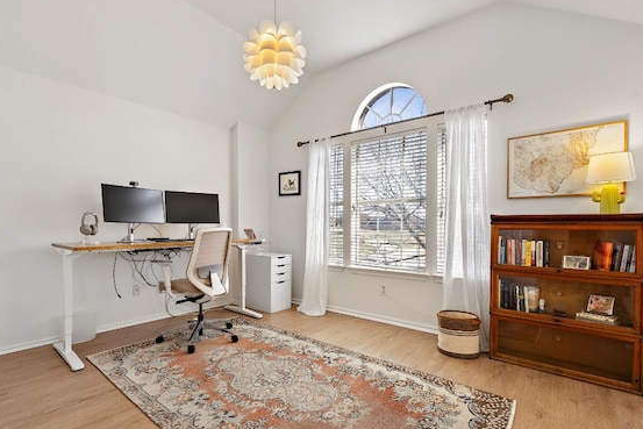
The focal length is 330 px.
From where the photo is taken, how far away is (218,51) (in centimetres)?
360

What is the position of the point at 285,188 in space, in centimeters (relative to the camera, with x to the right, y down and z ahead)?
(-51, -35, 464)

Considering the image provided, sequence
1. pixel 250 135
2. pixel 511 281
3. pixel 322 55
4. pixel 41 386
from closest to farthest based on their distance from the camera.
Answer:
pixel 41 386 → pixel 511 281 → pixel 322 55 → pixel 250 135

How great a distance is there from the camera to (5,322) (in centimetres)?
267

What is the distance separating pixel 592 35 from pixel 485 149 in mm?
1051

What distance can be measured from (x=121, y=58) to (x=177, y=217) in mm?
1646

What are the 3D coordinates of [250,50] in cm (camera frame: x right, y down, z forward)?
(-48, -109, 222)

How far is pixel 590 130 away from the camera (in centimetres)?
268

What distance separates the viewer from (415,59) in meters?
3.59

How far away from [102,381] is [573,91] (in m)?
4.13

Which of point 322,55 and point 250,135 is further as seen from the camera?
point 250,135

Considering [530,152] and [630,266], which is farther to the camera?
[530,152]

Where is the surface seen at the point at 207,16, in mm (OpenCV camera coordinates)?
(-1118, -1924, 3240)

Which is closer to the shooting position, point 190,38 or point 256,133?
point 190,38

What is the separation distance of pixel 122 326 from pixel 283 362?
6.55ft

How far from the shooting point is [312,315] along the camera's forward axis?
13.0ft

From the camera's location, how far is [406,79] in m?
3.66

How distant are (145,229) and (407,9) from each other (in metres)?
3.42

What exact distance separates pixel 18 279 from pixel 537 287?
172 inches

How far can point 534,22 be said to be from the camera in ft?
9.62

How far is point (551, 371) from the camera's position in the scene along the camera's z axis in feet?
8.28

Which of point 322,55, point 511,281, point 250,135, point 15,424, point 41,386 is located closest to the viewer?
point 15,424

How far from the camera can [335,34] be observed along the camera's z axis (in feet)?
11.6
